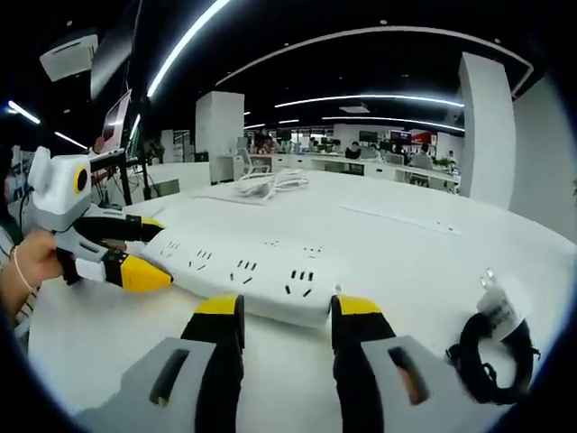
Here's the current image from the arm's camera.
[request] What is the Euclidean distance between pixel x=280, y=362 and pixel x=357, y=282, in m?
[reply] 0.109 m.
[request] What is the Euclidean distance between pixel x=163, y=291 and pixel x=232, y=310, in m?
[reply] 0.113 m.
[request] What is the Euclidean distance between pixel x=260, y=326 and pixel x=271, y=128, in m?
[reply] 5.569 m.
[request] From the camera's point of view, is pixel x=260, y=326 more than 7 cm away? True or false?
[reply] True.
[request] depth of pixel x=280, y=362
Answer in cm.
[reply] 9.5 cm.
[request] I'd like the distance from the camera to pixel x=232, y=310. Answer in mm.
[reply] 87 mm.
